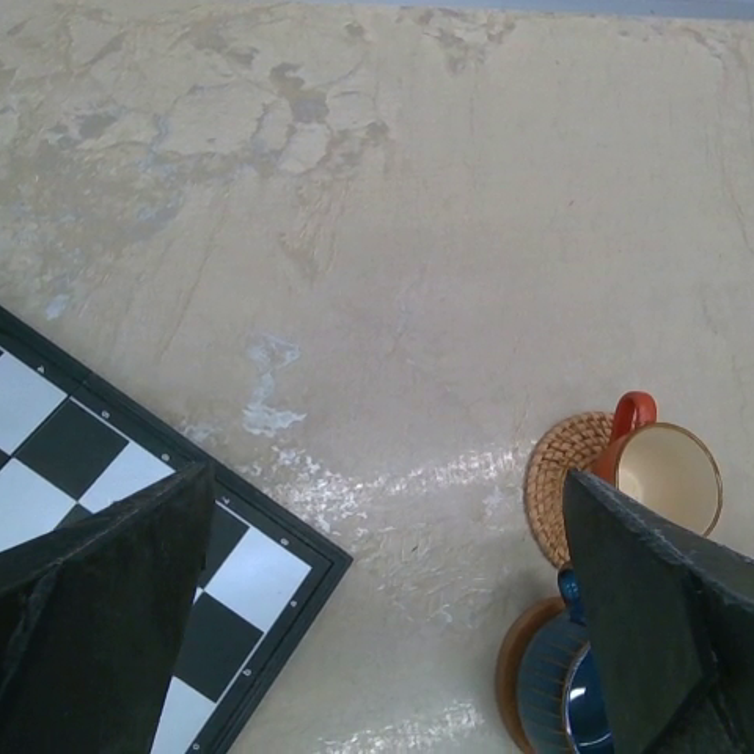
Q1. So is the chessboard @ [25, 443] left of the fingers, or right of them?
A1. left

Q2. So is the orange cup @ [654, 459] left of the fingers, or right of them?
A2. right

Q3. So is the woven coaster @ [574, 443] left of the fingers, or right of them?
A3. right

